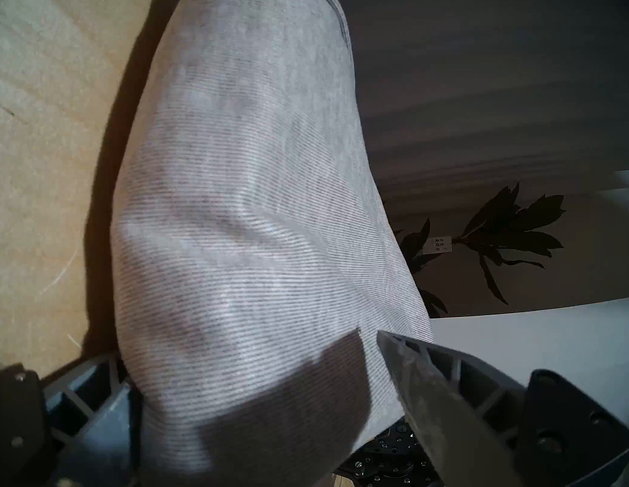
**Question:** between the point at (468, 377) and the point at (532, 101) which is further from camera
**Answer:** the point at (532, 101)

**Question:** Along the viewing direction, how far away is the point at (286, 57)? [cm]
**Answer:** 10.8 centimeters

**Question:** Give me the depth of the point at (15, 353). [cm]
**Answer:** 5.6 centimeters

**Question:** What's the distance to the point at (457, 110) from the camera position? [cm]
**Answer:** 96.4 centimeters

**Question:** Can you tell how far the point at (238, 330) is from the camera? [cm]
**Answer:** 7.4 centimeters

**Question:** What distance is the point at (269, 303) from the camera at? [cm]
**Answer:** 8.3 centimeters

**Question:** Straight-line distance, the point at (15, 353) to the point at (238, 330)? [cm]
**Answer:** 5.9 centimeters

